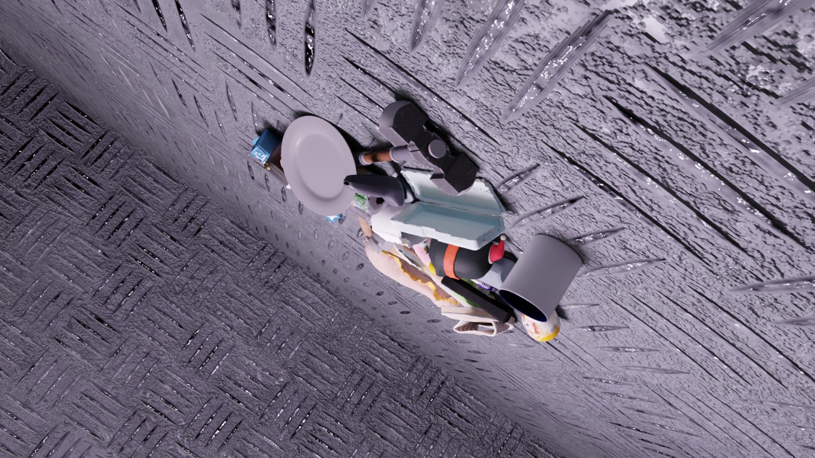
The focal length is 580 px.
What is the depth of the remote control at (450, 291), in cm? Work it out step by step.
Edges: (433, 275), (471, 307)
True size across the line of sight ≈ 11.3 cm
Size in the image = sqrt((471 - 433)^2 + (307 - 275)^2) = 50 px
Depth = focal length * true size / size in the image = 580 * 11.3 / 50 = 131.1 cm
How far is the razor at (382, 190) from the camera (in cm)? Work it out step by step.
Edges: (346, 176), (413, 201)
True size across the line of sight ≈ 11.4 cm
Size in the image = sqrt((413 - 346)^2 + (201 - 176)^2) = 72 px
Depth = focal length * true size / size in the image = 580 * 11.4 / 72 = 91.8 cm
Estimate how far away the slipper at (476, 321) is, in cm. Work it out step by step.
Edges: (442, 315), (513, 323)
True size across the line of sight ≈ 15.4 cm
Size in the image = sqrt((513 - 442)^2 + (323 - 315)^2) = 71 px
Depth = focal length * true size / size in the image = 580 * 15.4 / 71 = 125.8 cm
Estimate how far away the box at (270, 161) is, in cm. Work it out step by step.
Edges: (259, 134), (333, 223)
True size across the line of sight ≈ 25.1 cm
Size in the image = sqrt((333 - 259)^2 + (223 - 134)^2) = 116 px
Depth = focal length * true size / size in the image = 580 * 25.1 / 116 = 125.5 cm
